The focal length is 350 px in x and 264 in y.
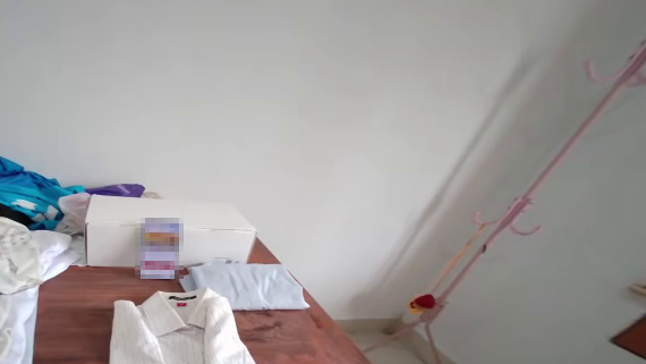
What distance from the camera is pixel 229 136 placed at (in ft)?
4.05

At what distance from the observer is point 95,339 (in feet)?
1.22

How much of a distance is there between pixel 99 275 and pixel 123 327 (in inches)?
9.03

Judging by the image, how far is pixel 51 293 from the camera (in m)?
0.45

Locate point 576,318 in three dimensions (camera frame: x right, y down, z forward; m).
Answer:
(0.815, 0.605, 1.357)

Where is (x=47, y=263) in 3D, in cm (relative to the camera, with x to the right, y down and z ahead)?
(-48.1, 16.8, 50.2)

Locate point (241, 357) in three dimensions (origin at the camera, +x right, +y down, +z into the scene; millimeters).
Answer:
(-94, 304, 408)

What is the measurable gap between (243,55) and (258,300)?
99.5 centimetres

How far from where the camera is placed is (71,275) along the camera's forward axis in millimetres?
529

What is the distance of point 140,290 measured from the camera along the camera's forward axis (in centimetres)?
53.3

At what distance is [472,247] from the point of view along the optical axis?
147.1 cm

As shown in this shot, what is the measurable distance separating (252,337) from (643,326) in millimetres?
1357

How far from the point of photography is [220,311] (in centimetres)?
47.4

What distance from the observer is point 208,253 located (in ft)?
2.22

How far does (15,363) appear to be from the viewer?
0.903 feet

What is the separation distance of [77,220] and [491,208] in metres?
1.63

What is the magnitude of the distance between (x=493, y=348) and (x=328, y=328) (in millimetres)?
1166
